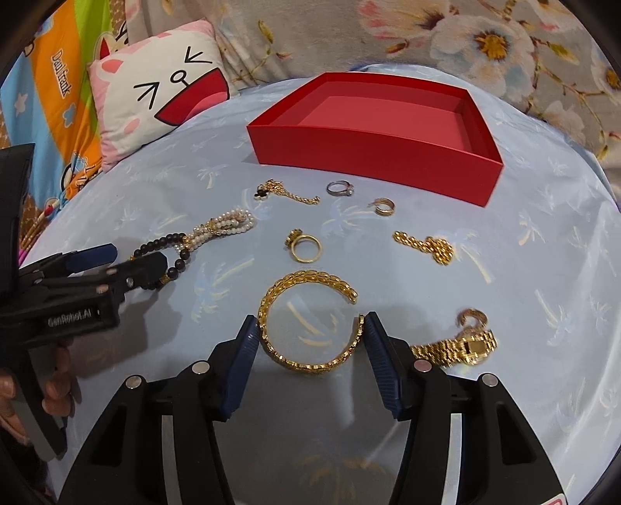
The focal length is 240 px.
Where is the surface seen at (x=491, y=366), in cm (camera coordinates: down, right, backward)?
(5.9, 10.0, -9.6)

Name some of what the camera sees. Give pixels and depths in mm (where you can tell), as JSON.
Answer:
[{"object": "flower chain", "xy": [282, 192]}, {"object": "stone", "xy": [304, 244], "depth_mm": 165}, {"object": "gold chain", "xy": [426, 246]}, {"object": "gold watch", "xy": [462, 346], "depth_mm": 100}, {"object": "silver ring", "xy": [340, 188]}, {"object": "open red box", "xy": [373, 155], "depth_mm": 185}]

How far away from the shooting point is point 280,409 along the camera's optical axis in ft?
0.330

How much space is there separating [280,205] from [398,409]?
0.170m

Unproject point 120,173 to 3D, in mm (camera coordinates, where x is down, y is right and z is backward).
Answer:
(-168, -365, -328)

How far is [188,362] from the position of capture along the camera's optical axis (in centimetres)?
11.8

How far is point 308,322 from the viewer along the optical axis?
12.9 cm

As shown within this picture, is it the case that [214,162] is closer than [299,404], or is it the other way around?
[299,404]

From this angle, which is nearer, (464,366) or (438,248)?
(464,366)

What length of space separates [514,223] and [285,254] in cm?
20.4

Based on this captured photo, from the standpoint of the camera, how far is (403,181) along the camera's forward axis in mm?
194

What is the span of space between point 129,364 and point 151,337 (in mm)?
27

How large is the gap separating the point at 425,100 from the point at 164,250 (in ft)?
1.358

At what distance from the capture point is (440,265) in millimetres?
142

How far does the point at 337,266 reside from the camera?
0.151m

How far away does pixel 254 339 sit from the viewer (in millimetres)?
112

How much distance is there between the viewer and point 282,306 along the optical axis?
136 millimetres

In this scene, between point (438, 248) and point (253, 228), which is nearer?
point (438, 248)
